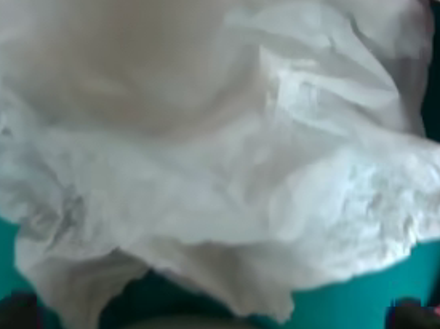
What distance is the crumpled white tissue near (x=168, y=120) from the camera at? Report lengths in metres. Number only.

0.123

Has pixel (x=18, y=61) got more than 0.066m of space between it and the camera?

yes

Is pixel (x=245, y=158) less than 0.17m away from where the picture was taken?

yes

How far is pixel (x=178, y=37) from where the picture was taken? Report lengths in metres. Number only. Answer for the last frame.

0.112

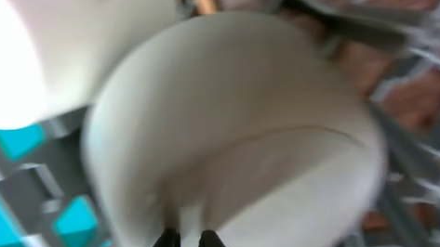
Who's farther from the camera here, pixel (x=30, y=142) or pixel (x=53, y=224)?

pixel (x=30, y=142)

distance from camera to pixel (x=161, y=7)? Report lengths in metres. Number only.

0.135

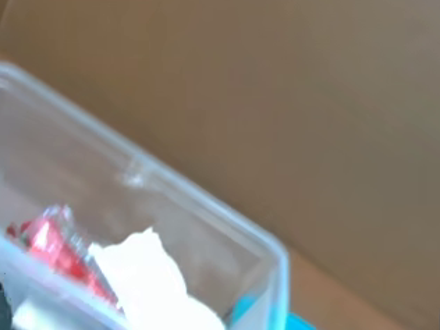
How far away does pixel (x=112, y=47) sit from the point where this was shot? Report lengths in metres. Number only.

0.652

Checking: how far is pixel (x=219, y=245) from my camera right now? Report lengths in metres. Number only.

0.426

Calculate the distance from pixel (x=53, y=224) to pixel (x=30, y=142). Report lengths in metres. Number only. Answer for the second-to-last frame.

0.120

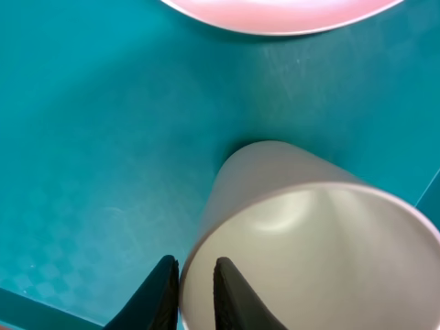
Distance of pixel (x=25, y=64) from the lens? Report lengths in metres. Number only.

0.155

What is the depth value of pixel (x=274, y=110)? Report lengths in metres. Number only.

0.159

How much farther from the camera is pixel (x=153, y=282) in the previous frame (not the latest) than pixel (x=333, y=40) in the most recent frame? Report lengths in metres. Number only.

0.238

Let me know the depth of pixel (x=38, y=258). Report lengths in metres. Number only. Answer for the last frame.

0.192

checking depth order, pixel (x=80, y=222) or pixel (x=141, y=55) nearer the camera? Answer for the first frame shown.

pixel (x=141, y=55)

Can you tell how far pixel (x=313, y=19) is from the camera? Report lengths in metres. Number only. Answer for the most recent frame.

0.128

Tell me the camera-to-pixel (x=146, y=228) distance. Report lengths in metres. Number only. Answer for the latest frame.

0.183

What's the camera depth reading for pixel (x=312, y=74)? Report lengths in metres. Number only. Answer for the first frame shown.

0.120

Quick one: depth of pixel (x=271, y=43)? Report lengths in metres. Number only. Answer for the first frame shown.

0.117

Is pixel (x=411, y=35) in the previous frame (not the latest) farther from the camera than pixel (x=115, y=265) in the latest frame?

yes

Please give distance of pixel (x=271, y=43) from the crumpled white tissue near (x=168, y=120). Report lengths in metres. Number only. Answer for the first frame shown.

0.030

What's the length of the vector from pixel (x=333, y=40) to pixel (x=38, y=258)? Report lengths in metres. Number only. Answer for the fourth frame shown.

0.222

